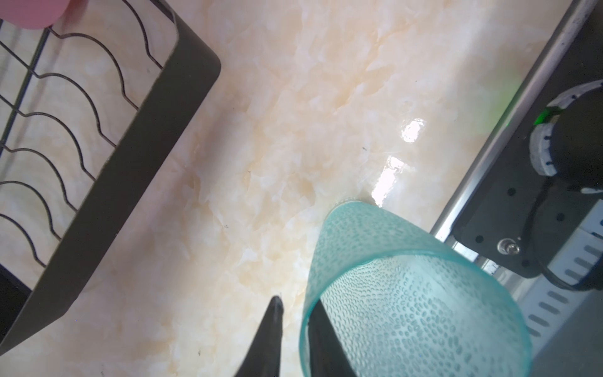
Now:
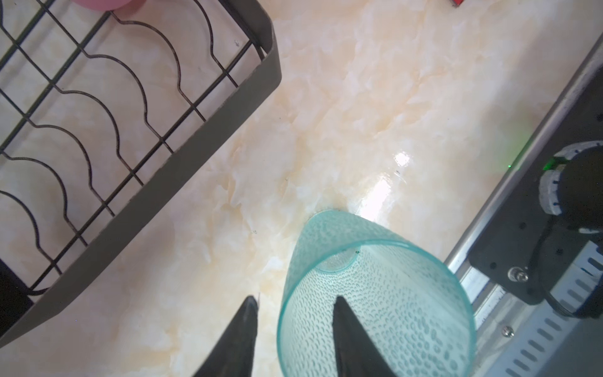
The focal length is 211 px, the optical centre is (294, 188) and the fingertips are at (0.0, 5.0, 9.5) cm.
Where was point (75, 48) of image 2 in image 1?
[26, 71]
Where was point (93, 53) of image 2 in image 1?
[42, 73]
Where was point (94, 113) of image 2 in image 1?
[58, 131]
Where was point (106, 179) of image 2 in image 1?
[79, 192]
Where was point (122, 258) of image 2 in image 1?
[112, 261]
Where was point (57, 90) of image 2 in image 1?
[20, 114]
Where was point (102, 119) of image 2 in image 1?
[65, 136]
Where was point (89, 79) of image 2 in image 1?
[46, 99]
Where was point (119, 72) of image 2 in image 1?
[69, 87]
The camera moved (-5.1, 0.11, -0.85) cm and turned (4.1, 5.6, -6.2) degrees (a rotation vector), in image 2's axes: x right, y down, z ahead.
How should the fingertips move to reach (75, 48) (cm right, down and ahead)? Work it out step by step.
Same point in image 1: (26, 71)
Lens distortion: small
Without the rotation = (26, 71) rotated by (-4.1, -5.6, 6.2) degrees = (-5, 44)
Shift in x = -5 - 75 = -80 px
Pixels from centre = -5 - 294 = -299 px
Depth = (focal length * move right - pixels from centre * move ahead) / shift = (211 * (-5.1) - (-299) * (-0.85)) / (-80) = (-1076.1 - 254.15) / (-80) = -1330.25 / (-80) = 16.6 cm
Right of the camera: about -17.3 cm
Down from the camera: about -10.4 cm
From the fingertips = (right, down, depth) - fingertips = (-17.3, -10.4, 16.6) - (0.0, 5.0, 9.5) = (-17.3, -15.4, 7.1) cm
Between the fingers? no
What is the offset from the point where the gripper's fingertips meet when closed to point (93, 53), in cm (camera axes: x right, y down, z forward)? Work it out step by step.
Same point in image 1: (42, 73)
Lens distortion: small
Without the rotation = (42, 73) rotated by (-4.1, -5.6, 6.2) degrees = (14, 49)
Shift in x = 14 - 93 = -79 px
Pixels from centre = 14 - 294 = -280 px
Depth = (focal length * move right - pixels from centre * move ahead) / shift = (211 * (-5.1) - (-280) * (-0.85)) / (-79) = (-1076.1 - 238) / (-79) = -1314.1 / (-79) = 16.6 cm
Right of the camera: about -15.9 cm
Down from the camera: about -9.9 cm
From the fingertips = (right, down, depth) - fingertips = (-15.9, -9.9, 16.6) - (0.0, 5.0, 9.5) = (-15.9, -14.9, 7.1) cm
Between the fingers? no
